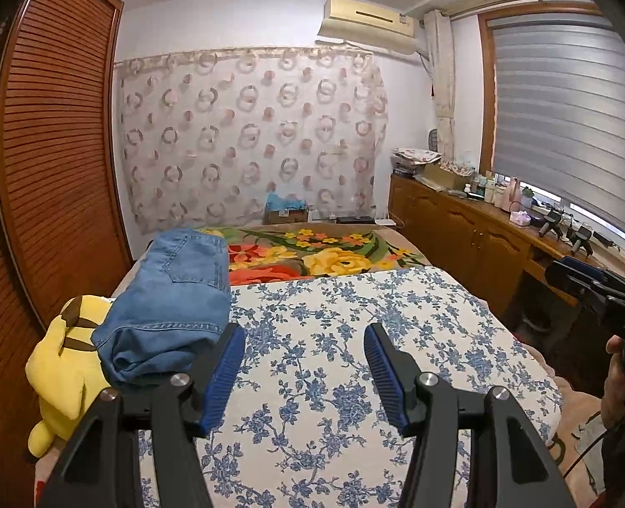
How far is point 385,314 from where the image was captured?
0.43 meters

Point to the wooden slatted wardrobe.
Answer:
[46, 172]

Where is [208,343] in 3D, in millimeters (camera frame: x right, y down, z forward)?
(-119, 103, 269)

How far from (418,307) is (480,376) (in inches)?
7.27

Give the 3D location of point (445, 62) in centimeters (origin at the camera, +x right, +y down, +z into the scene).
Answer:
(111.4, -160.4, 151.0)

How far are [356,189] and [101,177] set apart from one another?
189.2 centimetres

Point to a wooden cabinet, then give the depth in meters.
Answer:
[481,244], 1.316 meters

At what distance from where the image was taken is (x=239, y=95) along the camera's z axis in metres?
1.65

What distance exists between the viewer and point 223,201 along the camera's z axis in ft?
6.51

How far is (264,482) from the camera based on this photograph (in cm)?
18.0

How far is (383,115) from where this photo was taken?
1951mm

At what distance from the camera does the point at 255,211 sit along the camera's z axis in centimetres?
209.0

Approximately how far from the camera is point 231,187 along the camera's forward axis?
6.408ft

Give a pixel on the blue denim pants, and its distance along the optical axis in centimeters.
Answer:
(173, 303), 29.0 centimeters

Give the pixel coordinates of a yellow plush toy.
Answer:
(63, 370)

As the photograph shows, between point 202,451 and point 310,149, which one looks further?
point 310,149

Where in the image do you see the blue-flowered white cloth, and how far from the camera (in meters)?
(350, 362), 0.338 meters

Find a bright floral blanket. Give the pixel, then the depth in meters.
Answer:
(329, 256), 1.207 meters

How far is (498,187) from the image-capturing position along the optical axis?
1.40 m

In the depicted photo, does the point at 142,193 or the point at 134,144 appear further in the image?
the point at 142,193

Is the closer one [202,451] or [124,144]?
[202,451]

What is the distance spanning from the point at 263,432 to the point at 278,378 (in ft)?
0.27

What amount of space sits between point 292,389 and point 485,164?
2.09m
